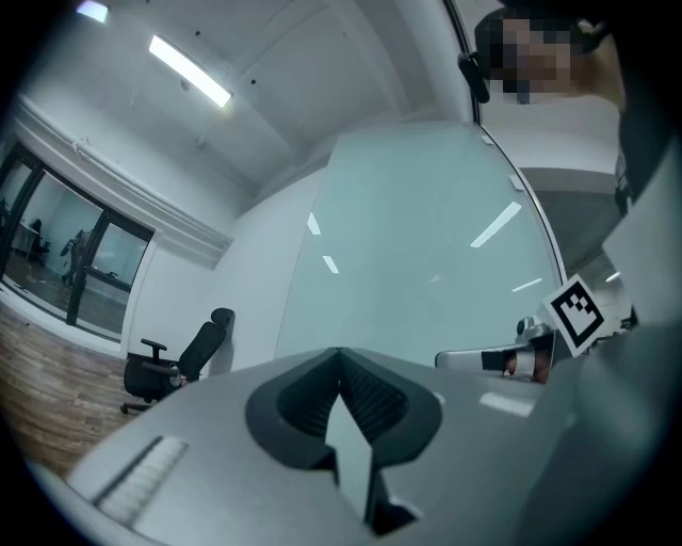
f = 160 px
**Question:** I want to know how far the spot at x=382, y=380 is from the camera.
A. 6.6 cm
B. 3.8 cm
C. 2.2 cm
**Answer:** A. 6.6 cm

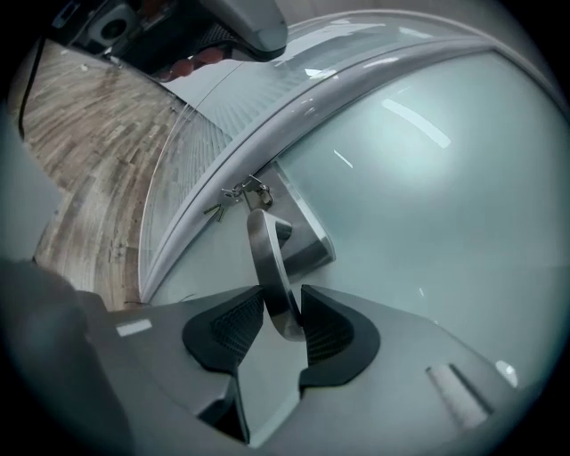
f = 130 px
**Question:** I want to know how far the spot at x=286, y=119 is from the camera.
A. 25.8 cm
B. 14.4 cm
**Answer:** B. 14.4 cm

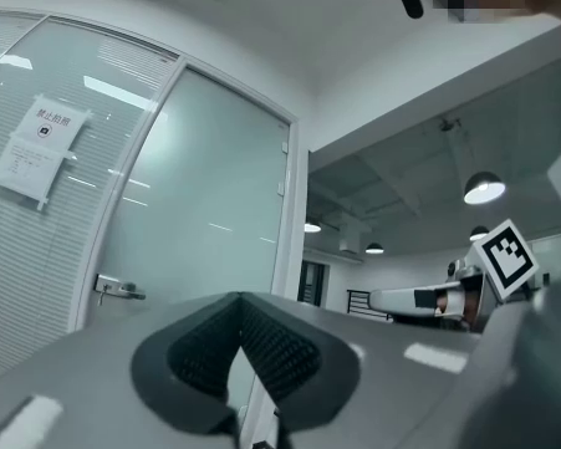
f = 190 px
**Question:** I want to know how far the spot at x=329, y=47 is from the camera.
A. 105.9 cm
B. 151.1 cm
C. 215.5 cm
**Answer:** B. 151.1 cm

